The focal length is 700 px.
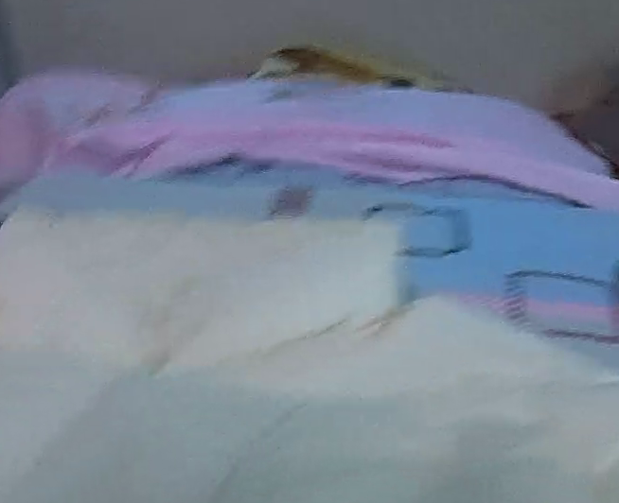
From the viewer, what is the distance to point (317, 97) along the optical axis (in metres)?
0.76

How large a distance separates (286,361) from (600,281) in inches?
8.59

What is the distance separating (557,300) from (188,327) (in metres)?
0.20

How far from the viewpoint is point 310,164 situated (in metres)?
0.61

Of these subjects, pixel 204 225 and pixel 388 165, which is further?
pixel 388 165

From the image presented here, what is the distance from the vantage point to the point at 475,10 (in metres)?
1.64

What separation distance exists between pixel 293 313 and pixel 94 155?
38.8 cm

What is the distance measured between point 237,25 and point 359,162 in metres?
1.20

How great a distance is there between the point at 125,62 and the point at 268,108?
3.799ft

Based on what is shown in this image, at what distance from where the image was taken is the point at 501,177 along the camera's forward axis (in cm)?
61.2

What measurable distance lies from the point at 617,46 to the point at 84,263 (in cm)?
165.6

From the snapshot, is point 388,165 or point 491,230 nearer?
point 491,230

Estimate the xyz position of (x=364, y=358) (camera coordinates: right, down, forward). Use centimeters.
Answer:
(2.2, 4.3, 28.0)

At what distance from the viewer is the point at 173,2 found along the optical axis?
1.68 meters

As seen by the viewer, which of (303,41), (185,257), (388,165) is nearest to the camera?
(185,257)

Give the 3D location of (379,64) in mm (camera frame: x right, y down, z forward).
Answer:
(157, -430, 1573)

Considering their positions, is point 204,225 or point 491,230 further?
point 491,230

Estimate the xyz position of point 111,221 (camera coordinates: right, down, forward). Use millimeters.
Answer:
(-105, -18, 368)

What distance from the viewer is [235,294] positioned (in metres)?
0.32

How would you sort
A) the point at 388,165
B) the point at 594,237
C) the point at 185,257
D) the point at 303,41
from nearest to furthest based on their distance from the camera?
1. the point at 185,257
2. the point at 594,237
3. the point at 388,165
4. the point at 303,41

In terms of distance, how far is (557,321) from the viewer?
1.167ft

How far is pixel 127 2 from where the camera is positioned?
167.9 cm

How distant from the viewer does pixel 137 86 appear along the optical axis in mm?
1076
